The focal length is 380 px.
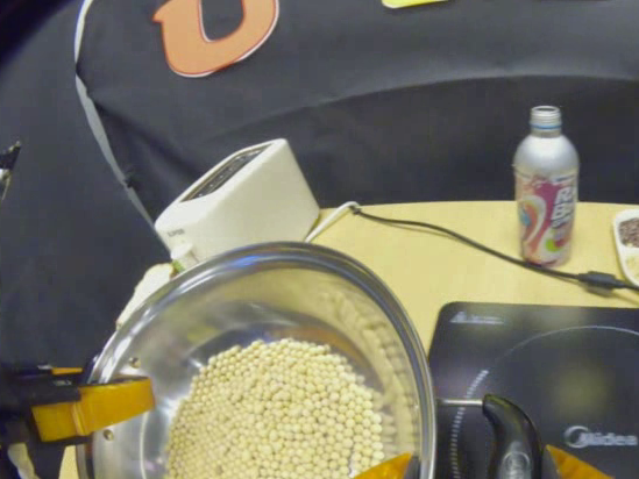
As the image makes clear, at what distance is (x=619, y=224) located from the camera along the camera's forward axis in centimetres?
35.7

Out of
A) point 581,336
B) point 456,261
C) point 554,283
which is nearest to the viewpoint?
point 581,336

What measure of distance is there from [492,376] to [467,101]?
49.6cm

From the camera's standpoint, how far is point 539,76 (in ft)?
1.506

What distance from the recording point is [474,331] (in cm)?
28.5

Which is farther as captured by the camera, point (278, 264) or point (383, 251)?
point (383, 251)

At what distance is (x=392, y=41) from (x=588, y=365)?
59.8 centimetres

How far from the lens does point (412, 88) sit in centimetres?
57.6

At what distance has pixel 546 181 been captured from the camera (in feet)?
1.002

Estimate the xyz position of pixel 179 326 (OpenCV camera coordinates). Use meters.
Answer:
(-0.124, 0.072, 0.297)

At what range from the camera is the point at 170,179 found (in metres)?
0.946

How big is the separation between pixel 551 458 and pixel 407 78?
62.3 centimetres

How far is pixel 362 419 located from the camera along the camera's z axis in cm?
20.2

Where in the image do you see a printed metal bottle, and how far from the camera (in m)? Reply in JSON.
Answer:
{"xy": [545, 186], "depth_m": 0.309}

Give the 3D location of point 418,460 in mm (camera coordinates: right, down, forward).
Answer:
(32, 97, 118)

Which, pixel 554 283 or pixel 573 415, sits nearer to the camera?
pixel 573 415

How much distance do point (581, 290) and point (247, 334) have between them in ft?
1.103

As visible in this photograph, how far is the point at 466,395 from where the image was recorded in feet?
0.776
